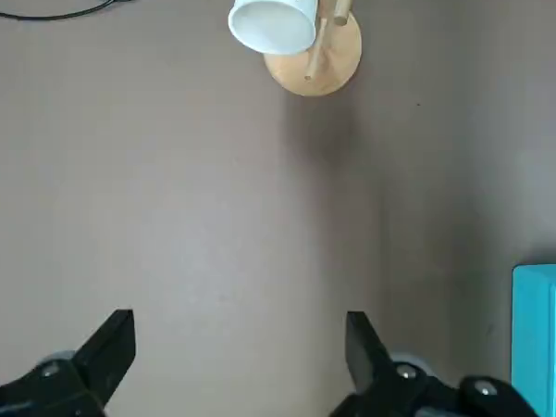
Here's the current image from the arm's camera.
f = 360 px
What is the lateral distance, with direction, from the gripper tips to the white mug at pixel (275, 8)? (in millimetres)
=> 18mm right
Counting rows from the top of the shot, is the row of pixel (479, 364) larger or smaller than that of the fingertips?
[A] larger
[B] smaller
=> [A] larger
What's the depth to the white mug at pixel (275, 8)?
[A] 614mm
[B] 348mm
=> [B] 348mm
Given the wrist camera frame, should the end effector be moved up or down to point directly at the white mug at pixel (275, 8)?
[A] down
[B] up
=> [B] up
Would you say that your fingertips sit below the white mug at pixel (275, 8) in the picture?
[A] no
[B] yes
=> [B] yes
